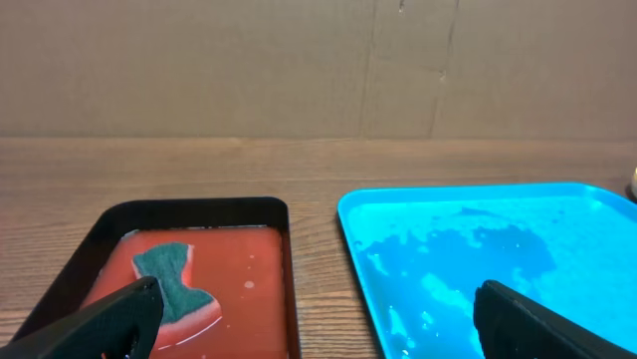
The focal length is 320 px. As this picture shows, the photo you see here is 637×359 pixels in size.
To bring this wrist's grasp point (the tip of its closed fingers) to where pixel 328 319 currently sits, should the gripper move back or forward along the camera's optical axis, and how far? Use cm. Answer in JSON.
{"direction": "forward", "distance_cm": 18.4}

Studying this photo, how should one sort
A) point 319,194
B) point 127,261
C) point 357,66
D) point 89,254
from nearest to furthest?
point 89,254 → point 127,261 → point 319,194 → point 357,66

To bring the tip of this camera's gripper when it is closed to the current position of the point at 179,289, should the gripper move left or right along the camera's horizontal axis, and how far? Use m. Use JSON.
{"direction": "left", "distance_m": 0.113}

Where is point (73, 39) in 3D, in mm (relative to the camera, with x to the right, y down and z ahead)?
(-388, -222, 503)

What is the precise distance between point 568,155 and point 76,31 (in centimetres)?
88.5

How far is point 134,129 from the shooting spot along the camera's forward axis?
1.911 ft

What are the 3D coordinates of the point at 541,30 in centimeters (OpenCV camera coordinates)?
(40.2, -27.1, 57.8)

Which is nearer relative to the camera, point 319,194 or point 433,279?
point 433,279

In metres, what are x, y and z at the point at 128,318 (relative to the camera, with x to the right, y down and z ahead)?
(-0.047, 0.034, 0.079)

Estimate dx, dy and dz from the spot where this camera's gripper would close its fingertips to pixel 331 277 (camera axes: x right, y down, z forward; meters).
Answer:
(0.013, 0.062, 0.225)

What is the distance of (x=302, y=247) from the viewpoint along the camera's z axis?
0.35 m

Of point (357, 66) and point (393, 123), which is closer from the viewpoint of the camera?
point (357, 66)

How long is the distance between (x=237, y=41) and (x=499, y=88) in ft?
1.62

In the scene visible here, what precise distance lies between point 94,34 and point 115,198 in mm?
284

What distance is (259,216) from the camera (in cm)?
36.6

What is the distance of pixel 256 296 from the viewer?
0.29 m

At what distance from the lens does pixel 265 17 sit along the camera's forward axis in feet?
1.71

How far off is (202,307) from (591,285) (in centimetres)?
37.2

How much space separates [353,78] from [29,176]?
20.49 inches

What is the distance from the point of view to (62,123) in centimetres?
56.3

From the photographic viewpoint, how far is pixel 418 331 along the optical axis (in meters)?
0.27

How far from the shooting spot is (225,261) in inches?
12.77

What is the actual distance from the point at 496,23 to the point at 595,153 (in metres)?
0.33

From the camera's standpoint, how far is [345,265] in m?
0.34

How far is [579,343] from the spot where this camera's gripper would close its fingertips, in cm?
6.1

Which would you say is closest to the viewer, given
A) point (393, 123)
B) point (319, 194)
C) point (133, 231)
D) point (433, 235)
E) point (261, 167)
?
point (133, 231)

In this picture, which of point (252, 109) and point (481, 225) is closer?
point (481, 225)
